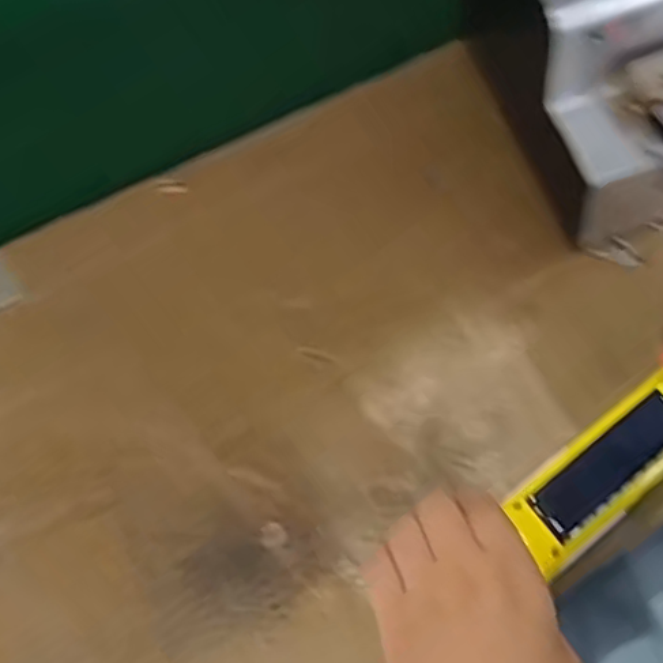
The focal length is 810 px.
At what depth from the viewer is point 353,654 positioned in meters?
0.421

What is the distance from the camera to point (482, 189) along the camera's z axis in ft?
1.647

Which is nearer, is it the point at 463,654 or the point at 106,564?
the point at 463,654

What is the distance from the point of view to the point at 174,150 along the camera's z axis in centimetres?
109.1

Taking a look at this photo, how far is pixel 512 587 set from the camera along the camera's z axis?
344 mm

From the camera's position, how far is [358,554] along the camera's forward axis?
1.433ft

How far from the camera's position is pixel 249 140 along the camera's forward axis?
549 mm

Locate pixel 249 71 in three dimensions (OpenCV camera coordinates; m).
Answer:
(-0.098, -0.341, 1.065)

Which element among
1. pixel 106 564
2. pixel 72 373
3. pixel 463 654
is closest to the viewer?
pixel 463 654

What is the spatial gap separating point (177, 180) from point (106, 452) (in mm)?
175

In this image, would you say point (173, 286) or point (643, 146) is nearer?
point (643, 146)

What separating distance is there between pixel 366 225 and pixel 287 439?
0.143 metres

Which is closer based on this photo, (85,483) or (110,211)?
(85,483)

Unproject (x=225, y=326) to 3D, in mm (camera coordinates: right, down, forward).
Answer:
(-57, -5, 495)

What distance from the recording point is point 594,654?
498 millimetres

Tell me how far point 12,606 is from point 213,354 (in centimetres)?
15.6

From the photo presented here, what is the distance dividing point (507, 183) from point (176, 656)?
0.319m

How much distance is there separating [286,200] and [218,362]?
0.115m

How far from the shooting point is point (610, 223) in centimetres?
47.2

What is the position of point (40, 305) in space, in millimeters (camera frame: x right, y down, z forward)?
(-165, -18, 519)

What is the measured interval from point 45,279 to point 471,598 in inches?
12.73

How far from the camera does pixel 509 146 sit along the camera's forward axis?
1.647 ft

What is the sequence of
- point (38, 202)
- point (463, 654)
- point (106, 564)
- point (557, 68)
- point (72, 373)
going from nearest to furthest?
point (463, 654) → point (557, 68) → point (106, 564) → point (72, 373) → point (38, 202)
